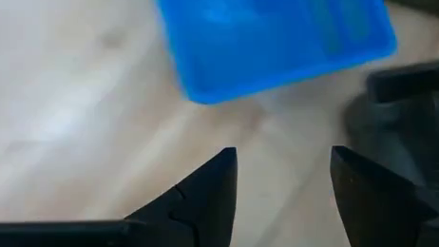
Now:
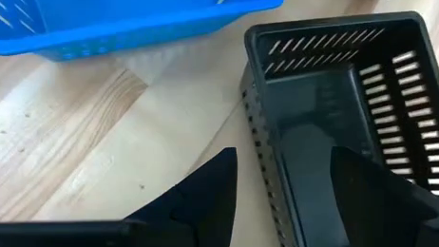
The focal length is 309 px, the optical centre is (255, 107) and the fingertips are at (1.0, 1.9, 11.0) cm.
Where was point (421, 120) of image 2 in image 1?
out of view
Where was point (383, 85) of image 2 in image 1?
out of view
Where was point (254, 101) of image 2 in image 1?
[360, 128]
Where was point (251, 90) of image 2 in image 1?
[358, 119]
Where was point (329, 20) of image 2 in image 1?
[434, 62]
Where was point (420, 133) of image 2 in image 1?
out of view
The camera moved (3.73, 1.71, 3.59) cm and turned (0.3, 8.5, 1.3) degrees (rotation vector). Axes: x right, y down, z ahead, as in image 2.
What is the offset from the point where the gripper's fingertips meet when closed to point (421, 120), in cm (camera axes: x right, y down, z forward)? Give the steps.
In image 1: out of view, so can't triangulate
Depth ≈ 19.4 cm
Right of the camera = (x − centre x) × depth ÷ focal length = (421 − 255) × 19.4 ÷ 309 = 10.4 cm
Down from the camera = (y − centre y) × depth ÷ focal length = (120 − 107) × 19.4 ÷ 309 = 0.8 cm
Offset = (right, down, depth) − fingertips = (10.4, 0.8, 19.4) − (1.0, 1.9, 11.0) = (9.4, -1.1, 8.4) cm
Between the fingers? no
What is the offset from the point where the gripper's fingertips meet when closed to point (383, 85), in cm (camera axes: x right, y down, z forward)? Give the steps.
In image 1: out of view, so can't triangulate
Depth ≈ 21.2 cm
Right of the camera = (x − centre x) × depth ÷ focal length = (383 − 255) × 21.2 ÷ 309 = 8.8 cm
Down from the camera = (y − centre y) × depth ÷ focal length = (85 − 107) × 21.2 ÷ 309 = -1.5 cm
Offset = (right, down, depth) − fingertips = (8.8, -1.5, 21.2) − (1.0, 1.9, 11.0) = (7.8, -3.4, 10.2) cm
Between the fingers? no
